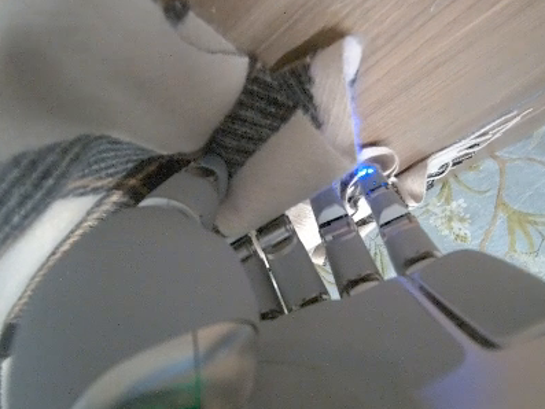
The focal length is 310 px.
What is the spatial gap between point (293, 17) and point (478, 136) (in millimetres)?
391

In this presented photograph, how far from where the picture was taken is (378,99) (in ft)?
0.655

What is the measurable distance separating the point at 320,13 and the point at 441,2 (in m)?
0.067

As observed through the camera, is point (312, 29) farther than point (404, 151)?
No

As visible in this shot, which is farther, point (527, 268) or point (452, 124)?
point (527, 268)

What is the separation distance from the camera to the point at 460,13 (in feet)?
0.516

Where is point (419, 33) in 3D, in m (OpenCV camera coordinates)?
(0.075, -0.080, 0.157)

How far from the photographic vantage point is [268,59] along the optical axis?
12.2 centimetres

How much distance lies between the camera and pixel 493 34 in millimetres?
190

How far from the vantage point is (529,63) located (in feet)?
0.848

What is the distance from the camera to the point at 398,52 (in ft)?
0.540

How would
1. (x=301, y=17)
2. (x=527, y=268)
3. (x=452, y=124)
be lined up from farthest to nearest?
1. (x=527, y=268)
2. (x=452, y=124)
3. (x=301, y=17)

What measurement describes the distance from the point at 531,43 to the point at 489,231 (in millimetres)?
454

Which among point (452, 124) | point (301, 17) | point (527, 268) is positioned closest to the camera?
point (301, 17)

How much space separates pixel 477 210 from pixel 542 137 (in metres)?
0.162

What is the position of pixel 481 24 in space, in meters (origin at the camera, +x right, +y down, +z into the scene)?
(0.118, -0.093, 0.173)

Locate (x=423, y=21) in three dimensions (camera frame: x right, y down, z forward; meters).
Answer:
(0.073, -0.081, 0.150)

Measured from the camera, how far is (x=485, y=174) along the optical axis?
597 millimetres

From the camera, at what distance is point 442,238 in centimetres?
61.9

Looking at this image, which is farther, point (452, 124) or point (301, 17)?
point (452, 124)

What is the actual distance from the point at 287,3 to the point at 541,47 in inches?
9.75

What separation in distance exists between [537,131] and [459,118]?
0.410m

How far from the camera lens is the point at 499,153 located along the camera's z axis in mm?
591
